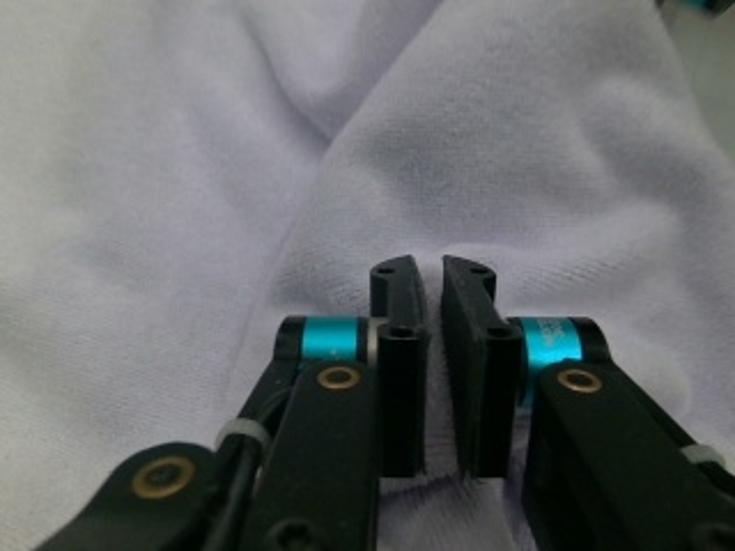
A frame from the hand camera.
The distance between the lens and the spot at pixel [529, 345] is 82 mm.
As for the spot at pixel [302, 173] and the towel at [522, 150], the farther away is the spot at pixel [302, 173].
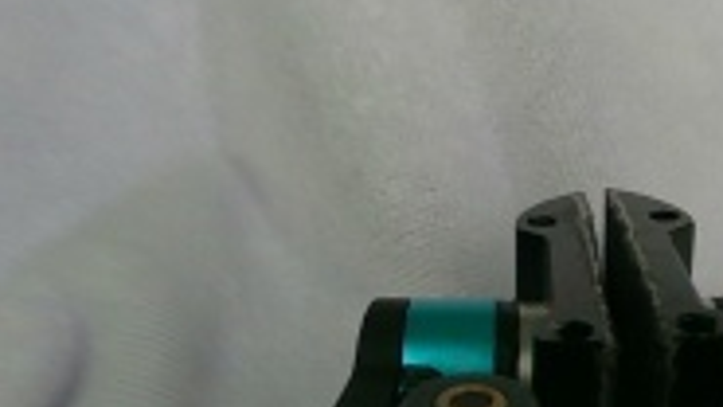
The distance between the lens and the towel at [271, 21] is 181 mm.
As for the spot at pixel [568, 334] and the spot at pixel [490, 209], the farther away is the spot at pixel [490, 209].
